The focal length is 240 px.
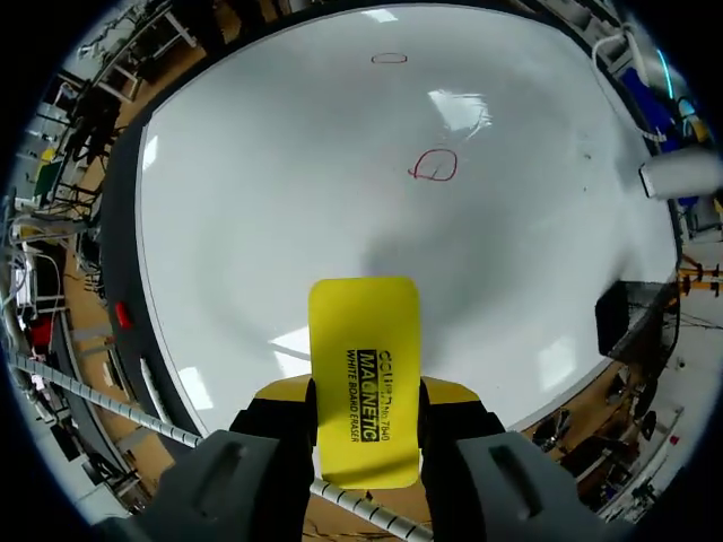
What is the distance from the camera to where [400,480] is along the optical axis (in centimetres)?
8.0

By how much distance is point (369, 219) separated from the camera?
18.0 centimetres

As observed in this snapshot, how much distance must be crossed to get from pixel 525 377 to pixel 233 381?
280 millimetres

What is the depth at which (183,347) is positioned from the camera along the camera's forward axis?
192mm

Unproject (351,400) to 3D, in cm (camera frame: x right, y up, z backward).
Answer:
(-0.6, -5.1, -8.9)

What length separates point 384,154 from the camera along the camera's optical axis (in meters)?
0.178

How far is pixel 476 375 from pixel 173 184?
37.2 cm

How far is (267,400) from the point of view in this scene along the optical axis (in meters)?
0.074

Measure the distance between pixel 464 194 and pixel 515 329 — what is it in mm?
122

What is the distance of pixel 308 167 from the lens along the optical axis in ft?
0.598

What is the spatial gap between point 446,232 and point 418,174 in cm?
5.2

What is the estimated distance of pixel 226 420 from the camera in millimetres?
190

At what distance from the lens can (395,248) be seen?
0.179 meters

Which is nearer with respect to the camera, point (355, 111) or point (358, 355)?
point (358, 355)

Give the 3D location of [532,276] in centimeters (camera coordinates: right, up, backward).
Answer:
(14.4, 0.0, -17.2)
